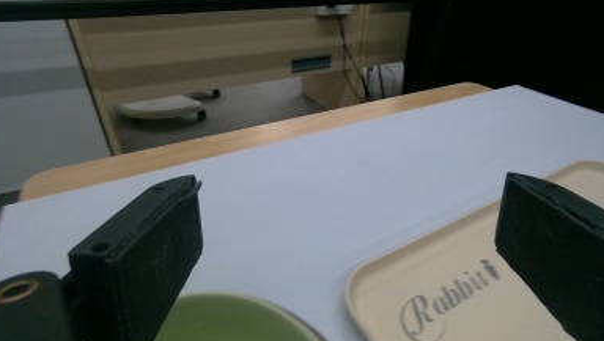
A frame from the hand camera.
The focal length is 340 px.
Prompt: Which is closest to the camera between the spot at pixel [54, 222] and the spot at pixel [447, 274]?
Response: the spot at pixel [447, 274]

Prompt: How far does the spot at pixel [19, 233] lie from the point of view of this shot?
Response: 297 mm

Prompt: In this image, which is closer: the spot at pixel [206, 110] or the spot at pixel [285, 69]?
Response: the spot at pixel [285, 69]

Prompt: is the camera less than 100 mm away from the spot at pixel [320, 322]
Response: nope

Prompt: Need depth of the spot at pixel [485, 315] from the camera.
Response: 230 mm

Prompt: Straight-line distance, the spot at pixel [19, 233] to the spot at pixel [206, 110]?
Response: 1753 mm

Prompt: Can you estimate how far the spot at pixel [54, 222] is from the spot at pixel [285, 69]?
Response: 1331 mm

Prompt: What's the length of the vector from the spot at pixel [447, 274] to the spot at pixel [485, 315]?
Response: 38 mm

